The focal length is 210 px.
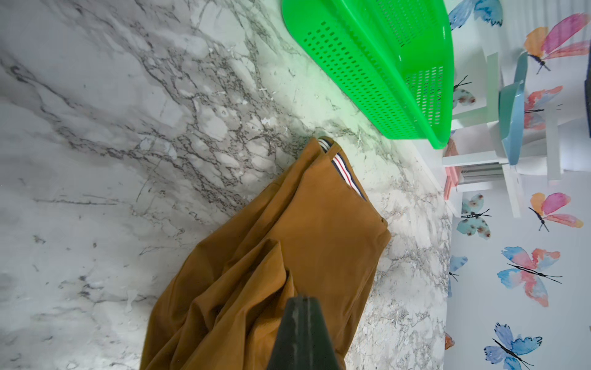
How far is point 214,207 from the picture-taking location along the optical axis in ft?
0.657

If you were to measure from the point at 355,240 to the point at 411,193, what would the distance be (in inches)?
11.43

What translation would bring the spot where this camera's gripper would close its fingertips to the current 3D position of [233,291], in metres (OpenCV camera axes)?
(-0.057, 0.033, 0.085)

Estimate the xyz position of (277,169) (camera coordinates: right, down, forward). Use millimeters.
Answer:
(-25, -21, 249)

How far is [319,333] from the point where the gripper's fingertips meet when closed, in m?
0.026

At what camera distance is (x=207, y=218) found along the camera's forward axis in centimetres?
19.5

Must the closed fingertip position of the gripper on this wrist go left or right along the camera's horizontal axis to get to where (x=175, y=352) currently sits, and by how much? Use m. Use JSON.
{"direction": "left", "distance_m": 0.088}

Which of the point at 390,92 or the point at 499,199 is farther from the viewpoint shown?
the point at 499,199

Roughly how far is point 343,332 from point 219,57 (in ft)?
1.116

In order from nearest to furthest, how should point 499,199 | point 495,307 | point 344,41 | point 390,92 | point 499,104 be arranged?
point 344,41 → point 390,92 → point 499,104 → point 495,307 → point 499,199

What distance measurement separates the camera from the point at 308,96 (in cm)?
28.7

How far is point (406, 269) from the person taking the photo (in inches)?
18.80

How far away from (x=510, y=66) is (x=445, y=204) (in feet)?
1.254

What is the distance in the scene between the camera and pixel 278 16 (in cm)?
25.6

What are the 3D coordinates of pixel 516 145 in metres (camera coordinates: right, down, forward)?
(0.450, -0.084, 0.427)

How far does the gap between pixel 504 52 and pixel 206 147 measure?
61.6 cm

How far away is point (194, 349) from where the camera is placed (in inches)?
6.09

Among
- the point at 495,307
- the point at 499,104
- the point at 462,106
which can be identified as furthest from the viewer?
the point at 495,307

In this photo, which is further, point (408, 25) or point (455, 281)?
point (455, 281)

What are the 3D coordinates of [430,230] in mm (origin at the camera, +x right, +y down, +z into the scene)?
(377, 111, 591)

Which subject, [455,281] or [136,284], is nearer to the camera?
[136,284]

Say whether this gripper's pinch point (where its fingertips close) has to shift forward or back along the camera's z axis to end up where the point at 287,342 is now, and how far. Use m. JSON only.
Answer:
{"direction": "back", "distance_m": 0.029}

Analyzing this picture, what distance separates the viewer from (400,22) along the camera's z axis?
411 mm

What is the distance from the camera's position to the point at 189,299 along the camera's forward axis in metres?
0.174

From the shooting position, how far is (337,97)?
32.7 cm

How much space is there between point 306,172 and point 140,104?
0.546 feet

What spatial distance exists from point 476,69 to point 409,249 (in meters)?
0.421
